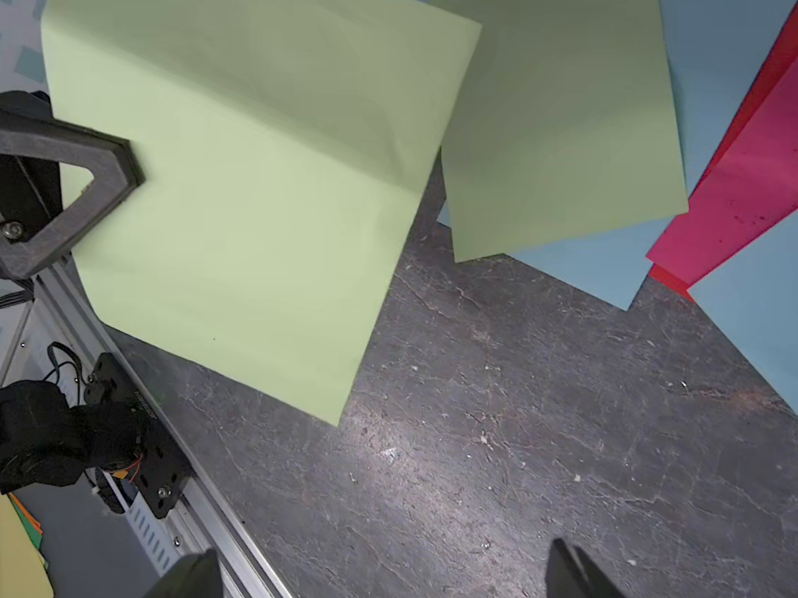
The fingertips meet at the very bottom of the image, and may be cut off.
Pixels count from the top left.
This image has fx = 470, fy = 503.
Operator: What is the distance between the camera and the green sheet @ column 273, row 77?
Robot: Somewhere near 169 mm.
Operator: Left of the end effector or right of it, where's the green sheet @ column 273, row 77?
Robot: Going by the photo, left.
